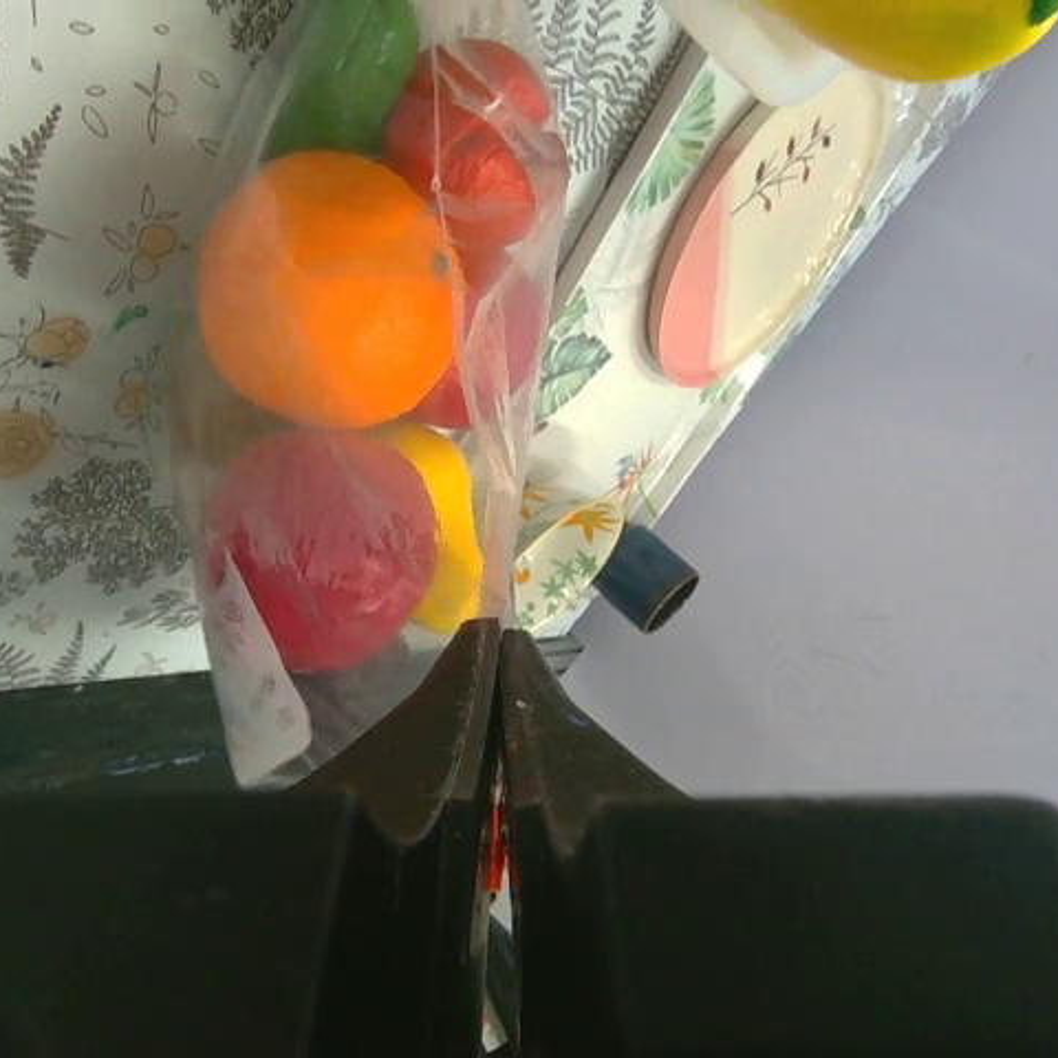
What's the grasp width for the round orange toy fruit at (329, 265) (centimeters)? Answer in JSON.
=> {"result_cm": 6.6}
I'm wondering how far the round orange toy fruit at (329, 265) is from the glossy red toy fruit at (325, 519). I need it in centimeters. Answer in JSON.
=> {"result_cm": 6.3}
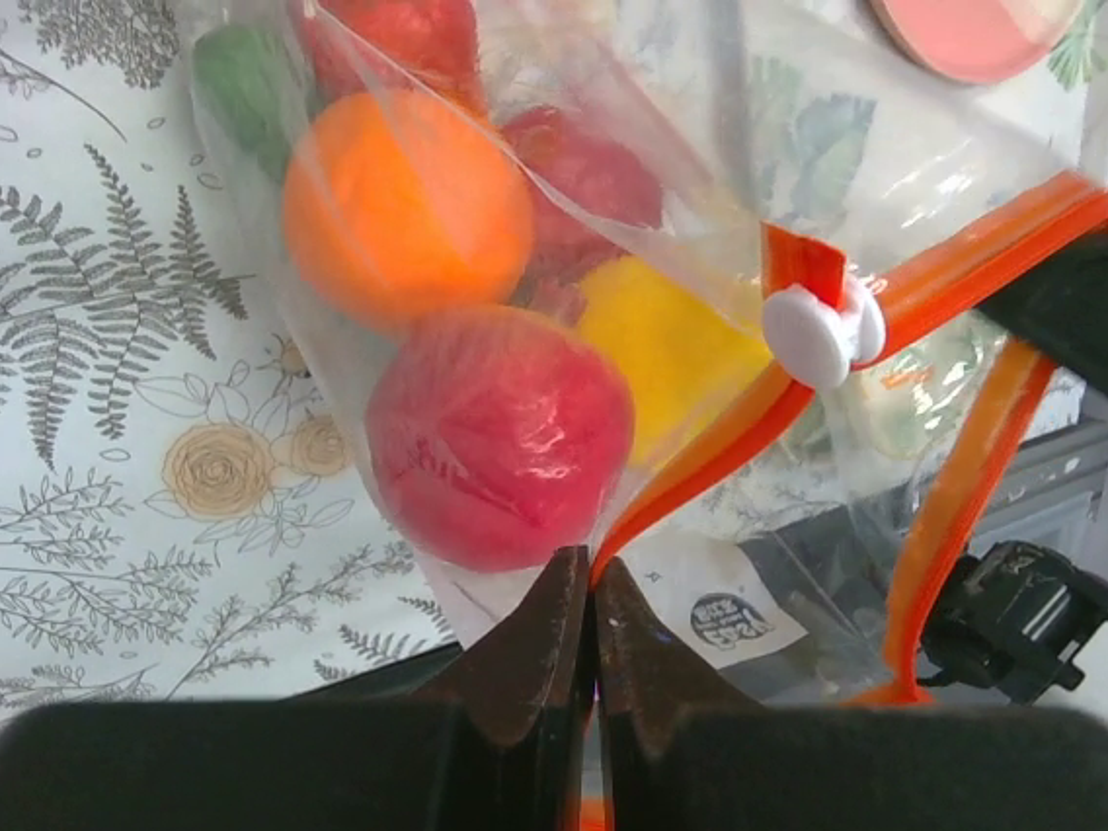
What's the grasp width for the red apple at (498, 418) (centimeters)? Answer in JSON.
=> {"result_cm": 7.0}
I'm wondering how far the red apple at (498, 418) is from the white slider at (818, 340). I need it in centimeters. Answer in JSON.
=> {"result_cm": 8.6}
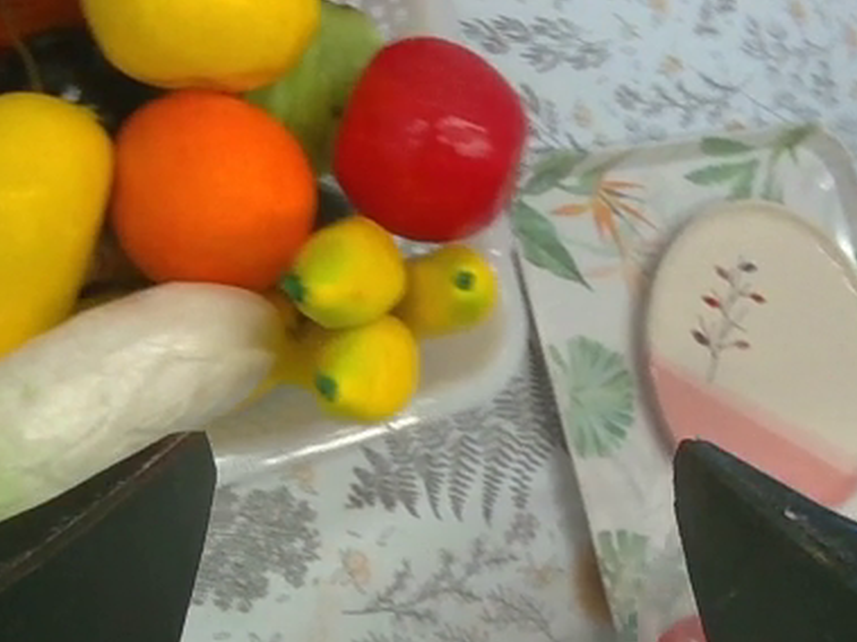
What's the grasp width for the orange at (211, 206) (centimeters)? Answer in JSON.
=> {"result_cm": 6.8}
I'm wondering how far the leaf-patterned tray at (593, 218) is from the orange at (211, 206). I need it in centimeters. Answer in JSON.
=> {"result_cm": 29.7}
